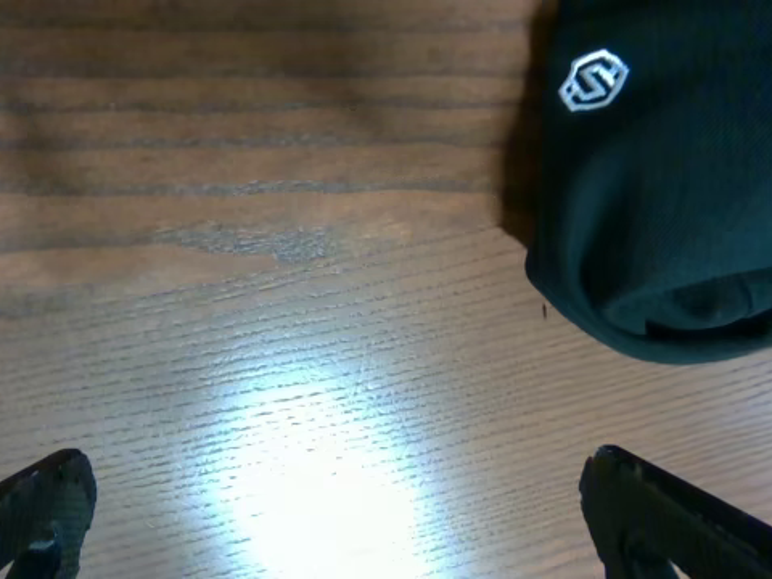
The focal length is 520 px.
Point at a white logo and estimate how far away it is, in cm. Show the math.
Position in the image: (599, 74)
Edge pixels: (571, 72), (616, 94)
Span in pixels = sqrt((616 - 571)**2 + (94 - 72)**2) = 50 px
Actual span ~ 1.5 cm
Distance = focal length * actual span / span in pixels = 520 * 1.5 / 50 = 15.6 cm
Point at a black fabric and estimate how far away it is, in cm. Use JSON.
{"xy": [687, 259], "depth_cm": 14.7}
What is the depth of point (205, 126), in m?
0.155
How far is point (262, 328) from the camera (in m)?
0.173
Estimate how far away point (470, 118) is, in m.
0.172
